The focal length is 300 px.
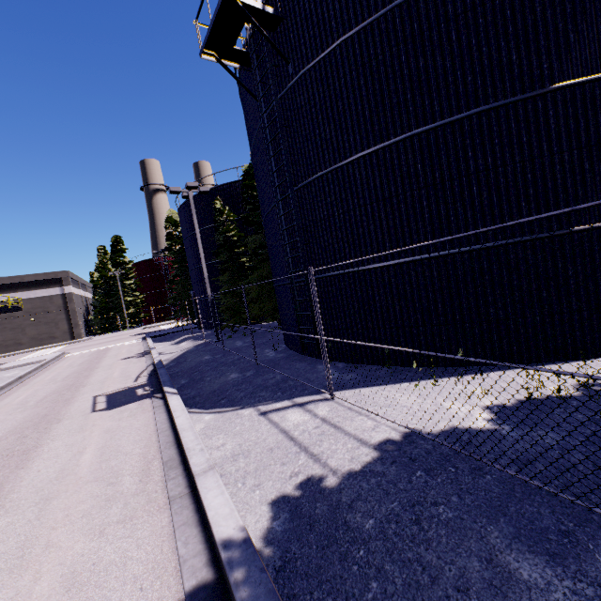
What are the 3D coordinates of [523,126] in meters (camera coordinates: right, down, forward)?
(5.00, -3.91, 6.74)

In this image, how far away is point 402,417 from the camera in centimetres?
571

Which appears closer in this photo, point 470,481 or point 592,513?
point 592,513

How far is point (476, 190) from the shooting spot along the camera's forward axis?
23.5 feet

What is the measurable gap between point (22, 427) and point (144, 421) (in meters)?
4.71

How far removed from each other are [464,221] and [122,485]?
9.05m

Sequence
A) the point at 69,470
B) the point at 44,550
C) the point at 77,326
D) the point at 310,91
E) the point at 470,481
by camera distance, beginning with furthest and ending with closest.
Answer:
the point at 77,326, the point at 310,91, the point at 69,470, the point at 44,550, the point at 470,481

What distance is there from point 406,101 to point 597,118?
4043mm

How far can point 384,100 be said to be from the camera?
782 cm

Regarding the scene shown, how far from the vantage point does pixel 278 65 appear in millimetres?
9953

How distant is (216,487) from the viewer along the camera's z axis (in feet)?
14.1

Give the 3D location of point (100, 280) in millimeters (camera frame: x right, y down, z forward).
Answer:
(-35423, -3567, 53094)

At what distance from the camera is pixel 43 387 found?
50.0 feet

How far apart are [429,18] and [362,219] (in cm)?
478

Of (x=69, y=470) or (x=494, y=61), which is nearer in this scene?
(x=69, y=470)

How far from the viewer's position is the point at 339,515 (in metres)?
3.90

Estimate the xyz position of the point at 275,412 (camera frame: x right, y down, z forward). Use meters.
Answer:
(-0.60, 2.70, 7.23)

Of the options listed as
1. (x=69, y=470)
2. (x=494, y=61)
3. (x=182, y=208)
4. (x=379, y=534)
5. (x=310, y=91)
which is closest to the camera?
(x=379, y=534)

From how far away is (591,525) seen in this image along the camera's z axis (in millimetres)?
2959

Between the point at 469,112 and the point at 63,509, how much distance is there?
1122 cm

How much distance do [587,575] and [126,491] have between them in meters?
6.01

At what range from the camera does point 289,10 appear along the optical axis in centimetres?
916

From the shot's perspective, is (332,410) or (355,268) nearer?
(332,410)
